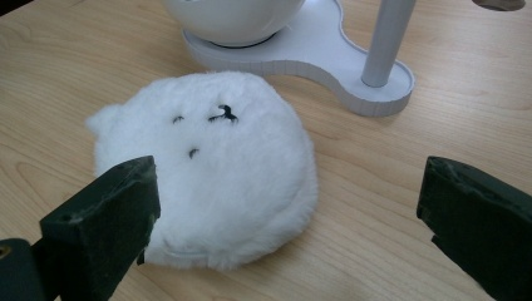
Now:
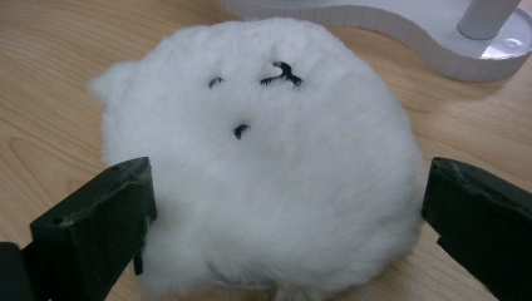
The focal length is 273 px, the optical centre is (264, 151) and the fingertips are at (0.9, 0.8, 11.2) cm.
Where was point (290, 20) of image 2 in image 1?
[237, 73]
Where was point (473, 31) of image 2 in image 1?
[370, 81]
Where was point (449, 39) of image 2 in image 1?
[354, 86]
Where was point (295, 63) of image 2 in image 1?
[234, 106]
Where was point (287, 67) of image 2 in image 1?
[228, 108]
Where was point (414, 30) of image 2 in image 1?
[331, 79]
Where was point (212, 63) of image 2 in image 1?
[176, 106]
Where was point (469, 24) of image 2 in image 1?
[367, 76]
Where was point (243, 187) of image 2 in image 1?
[191, 190]
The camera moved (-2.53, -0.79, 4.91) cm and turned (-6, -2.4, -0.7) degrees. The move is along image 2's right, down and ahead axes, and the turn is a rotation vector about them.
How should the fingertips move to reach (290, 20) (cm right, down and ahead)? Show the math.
Match in image 1: (237, 73)
Lens distortion: small
Corrected for the turn = (237, 73) rotated by (6, 2.4, 0.7) degrees = (249, 41)
Shift in x = 249 − 290 = -41 px
Pixels from centre = 249 − 264 = -15 px
Depth = (focal length × move right − pixels from centre × move ahead) / shift = (273 × (-2.53) − (-15) × 4.91) / (-41) = (-690.69 − (-73.65)) / (-41) = -617.04 / (-41) = 15.0 cm
Right of the camera = (x − centre x) × depth / focal length = (290 − 264) × 15.0 / 273 = 1.4 cm
Down from the camera = (y − centre y) × depth / focal length = (20 − 151) × 15.0 / 273 = -7.2 cm
Offset = (right, down, depth) − fingertips = (1.4, -7.2, 15.0) − (0.9, 0.8, 11.2) = (0.5, -8.0, 3.8) cm
If I closed now, would that point be between the fingertips? no
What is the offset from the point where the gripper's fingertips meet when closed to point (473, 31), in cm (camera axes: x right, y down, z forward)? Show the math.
Match in image 1: (370, 81)
Lens distortion: small
Corrected for the turn = (370, 81) rotated by (6, 2.4, 0.7) degrees = (388, 49)
Shift in x = 388 − 473 = -85 px
Pixels from centre = 388 − 264 = 124 px
Depth = (focal length × move right − pixels from centre × move ahead) / shift = (273 × (-2.53) − 124 × 4.91) / (-85) = (-690.69 − 608.84) / (-85) = -1299.53 / (-85) = 15.3 cm
Right of the camera = (x − centre x) × depth / focal length = (473 − 264) × 15.3 / 273 = 11.7 cm
Down from the camera = (y − centre y) × depth / focal length = (31 − 151) × 15.3 / 273 = -6.7 cm
Offset = (right, down, depth) − fingertips = (11.7, -6.7, 15.3) − (0.9, 0.8, 11.2) = (10.8, -7.5, 4.1) cm
If I closed now, would that point be between the fingertips? no
